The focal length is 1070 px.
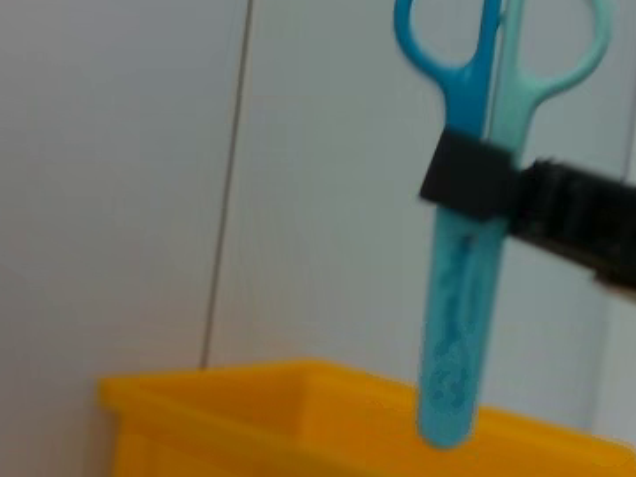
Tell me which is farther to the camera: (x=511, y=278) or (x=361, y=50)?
(x=511, y=278)

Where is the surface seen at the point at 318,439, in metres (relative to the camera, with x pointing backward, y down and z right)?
(-0.541, 0.100, 0.001)

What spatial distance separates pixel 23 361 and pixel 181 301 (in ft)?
0.267

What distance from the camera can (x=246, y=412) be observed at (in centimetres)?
51.5

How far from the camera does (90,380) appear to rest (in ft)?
1.512

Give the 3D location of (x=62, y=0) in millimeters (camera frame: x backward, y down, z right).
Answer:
(-423, -93, -100)

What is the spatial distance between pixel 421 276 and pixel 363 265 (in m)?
0.058

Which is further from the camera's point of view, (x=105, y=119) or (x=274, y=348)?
(x=274, y=348)

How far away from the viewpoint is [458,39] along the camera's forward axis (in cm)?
62.5

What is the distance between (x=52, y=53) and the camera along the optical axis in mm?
423

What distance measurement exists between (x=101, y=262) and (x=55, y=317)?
0.097ft

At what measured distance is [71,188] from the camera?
439 millimetres

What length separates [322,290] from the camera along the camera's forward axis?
56.6 centimetres

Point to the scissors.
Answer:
(461, 304)

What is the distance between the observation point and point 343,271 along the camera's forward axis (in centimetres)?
57.8

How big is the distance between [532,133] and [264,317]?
26.2 cm

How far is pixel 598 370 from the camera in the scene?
32.47 inches

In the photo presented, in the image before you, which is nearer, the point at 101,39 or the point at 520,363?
the point at 101,39
